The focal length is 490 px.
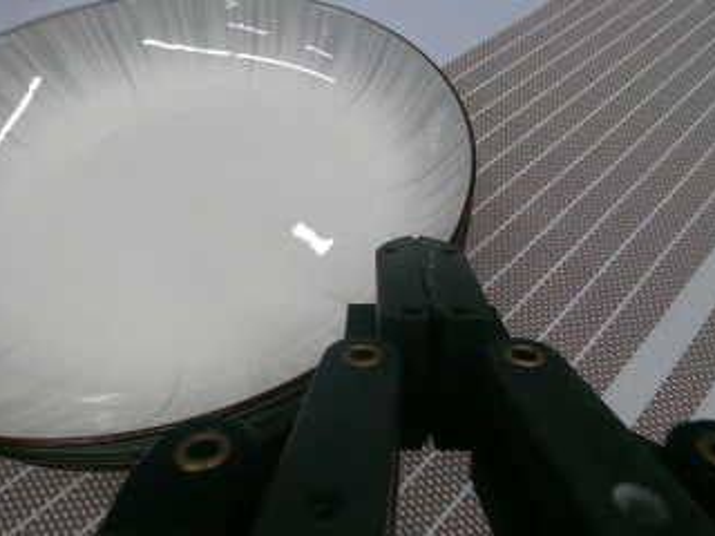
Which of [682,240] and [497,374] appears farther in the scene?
[682,240]

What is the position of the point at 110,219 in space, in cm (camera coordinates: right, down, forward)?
(-9.2, -1.8, 18.5)

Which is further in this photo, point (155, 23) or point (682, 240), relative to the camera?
point (155, 23)

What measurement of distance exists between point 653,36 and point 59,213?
31.0 centimetres

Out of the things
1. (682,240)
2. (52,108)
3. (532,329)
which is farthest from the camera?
(52,108)

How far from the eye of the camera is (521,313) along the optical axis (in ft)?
0.534

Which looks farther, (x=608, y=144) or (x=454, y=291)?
(x=608, y=144)

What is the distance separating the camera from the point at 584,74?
245 mm

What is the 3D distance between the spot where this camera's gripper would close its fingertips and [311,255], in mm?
70

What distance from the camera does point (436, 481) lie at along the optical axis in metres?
0.133

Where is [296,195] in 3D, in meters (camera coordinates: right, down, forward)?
(-0.024, -0.028, 0.190)

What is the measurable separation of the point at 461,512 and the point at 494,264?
8.5 centimetres

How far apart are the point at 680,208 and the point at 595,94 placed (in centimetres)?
7.8

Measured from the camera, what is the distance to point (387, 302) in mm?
84

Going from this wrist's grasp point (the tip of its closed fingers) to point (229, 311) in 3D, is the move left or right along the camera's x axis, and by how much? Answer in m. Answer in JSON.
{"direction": "left", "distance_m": 0.056}

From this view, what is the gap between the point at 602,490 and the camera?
4.7cm

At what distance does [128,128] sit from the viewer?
0.687 ft

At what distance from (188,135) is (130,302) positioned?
0.080 metres

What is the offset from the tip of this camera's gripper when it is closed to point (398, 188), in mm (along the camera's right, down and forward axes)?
(2, -36, 71)

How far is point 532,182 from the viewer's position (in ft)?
0.655

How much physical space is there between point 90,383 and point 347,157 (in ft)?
0.392

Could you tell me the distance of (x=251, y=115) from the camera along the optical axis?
211 mm

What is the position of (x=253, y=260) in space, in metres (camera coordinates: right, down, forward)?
(-0.037, -0.003, 0.175)

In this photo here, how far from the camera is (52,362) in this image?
0.483ft

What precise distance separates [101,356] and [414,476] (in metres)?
0.103

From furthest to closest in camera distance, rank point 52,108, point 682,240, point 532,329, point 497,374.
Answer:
1. point 52,108
2. point 682,240
3. point 532,329
4. point 497,374

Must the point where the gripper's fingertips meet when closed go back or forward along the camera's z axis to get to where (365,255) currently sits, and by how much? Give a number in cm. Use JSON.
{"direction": "forward", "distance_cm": 6.2}
